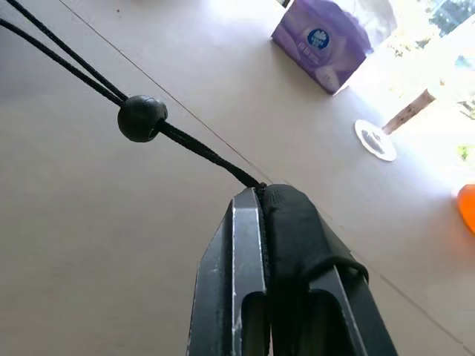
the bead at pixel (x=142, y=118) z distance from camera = 10 centimeters.
